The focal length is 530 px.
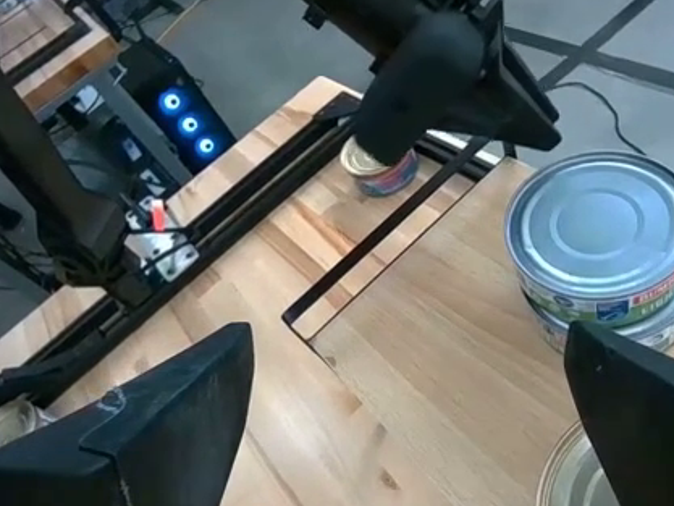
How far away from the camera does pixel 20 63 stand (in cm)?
155.7

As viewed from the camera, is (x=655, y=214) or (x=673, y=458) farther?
(x=655, y=214)

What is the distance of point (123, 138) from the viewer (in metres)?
2.35

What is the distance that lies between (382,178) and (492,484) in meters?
0.41

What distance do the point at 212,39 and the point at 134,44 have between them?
1166mm

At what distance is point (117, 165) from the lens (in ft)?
7.92

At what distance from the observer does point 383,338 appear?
333mm

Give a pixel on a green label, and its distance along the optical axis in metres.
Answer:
[648, 303], 0.226 metres

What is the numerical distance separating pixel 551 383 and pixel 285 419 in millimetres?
295

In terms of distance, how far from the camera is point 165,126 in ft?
7.29

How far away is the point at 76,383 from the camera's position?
0.65 m

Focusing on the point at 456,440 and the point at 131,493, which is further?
the point at 456,440

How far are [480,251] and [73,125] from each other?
9.744 feet

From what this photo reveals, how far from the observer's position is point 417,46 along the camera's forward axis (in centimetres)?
20.3

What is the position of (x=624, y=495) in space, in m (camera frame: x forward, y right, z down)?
(0.085, 0.049, 0.041)

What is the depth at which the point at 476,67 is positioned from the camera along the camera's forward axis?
0.21 m

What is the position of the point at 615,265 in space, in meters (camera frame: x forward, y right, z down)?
(0.232, 0.127, 0.006)

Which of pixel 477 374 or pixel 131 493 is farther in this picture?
pixel 477 374
